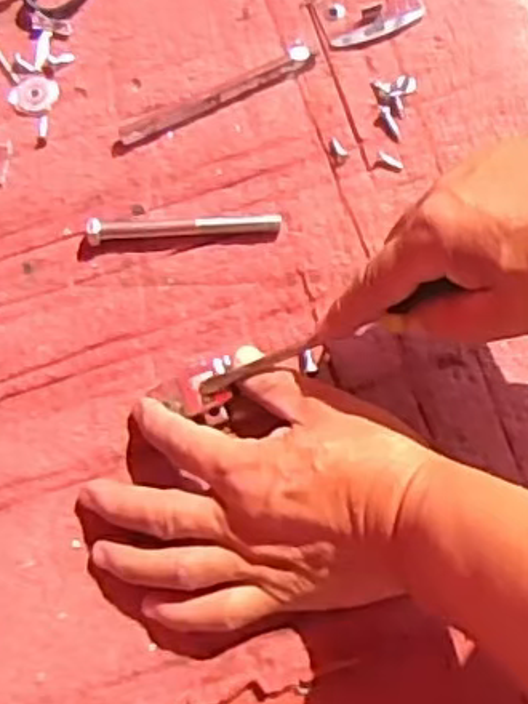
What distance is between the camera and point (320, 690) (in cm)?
42.9

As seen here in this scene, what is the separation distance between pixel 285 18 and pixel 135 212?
138 mm

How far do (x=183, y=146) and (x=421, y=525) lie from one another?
242 millimetres

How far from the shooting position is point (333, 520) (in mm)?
393

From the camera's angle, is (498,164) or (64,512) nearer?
(498,164)

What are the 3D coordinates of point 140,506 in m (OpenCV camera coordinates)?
(-0.056, 0.070, 0.430)

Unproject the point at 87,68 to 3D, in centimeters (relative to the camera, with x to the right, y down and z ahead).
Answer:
(-9.8, -15.7, 50.1)

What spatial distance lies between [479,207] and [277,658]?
0.226 meters

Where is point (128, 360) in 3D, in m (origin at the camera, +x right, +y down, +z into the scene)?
(-0.068, 0.004, 0.470)

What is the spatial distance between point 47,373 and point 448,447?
0.668ft

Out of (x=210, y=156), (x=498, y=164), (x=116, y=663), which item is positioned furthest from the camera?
(x=210, y=156)

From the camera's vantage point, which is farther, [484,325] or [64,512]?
[64,512]

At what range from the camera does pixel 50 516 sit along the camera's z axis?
0.458 m

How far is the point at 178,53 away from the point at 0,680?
33.0cm

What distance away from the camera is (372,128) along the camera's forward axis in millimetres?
480

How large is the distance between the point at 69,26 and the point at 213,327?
7.65 inches

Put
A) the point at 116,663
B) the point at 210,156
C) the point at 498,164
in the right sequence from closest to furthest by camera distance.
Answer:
the point at 498,164 → the point at 116,663 → the point at 210,156

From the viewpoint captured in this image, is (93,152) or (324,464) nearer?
(324,464)

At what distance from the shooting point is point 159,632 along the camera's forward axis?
442mm

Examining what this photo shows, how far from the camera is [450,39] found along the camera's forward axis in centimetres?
48.6

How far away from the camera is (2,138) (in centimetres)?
50.0

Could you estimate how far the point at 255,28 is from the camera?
1.636 feet

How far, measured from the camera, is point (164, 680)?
437 millimetres
